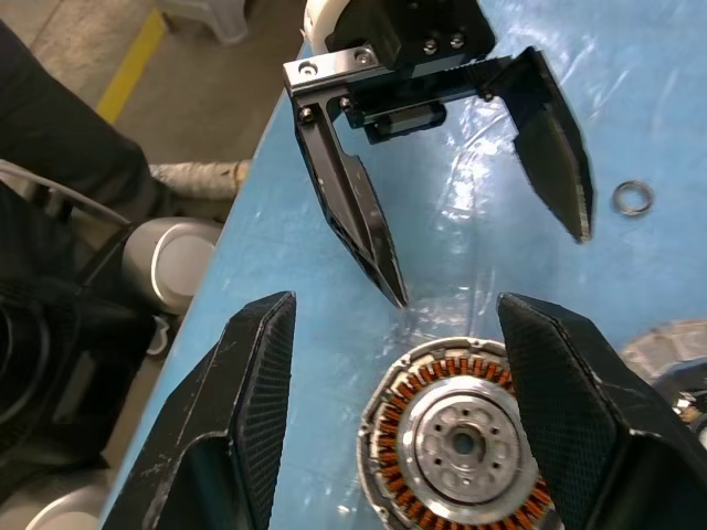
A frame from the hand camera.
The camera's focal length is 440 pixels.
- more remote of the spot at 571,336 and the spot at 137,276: the spot at 137,276
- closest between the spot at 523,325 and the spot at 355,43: the spot at 523,325
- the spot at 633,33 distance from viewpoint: 29.2 cm
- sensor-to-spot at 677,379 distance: 16.2 cm
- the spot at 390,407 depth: 20.0 cm
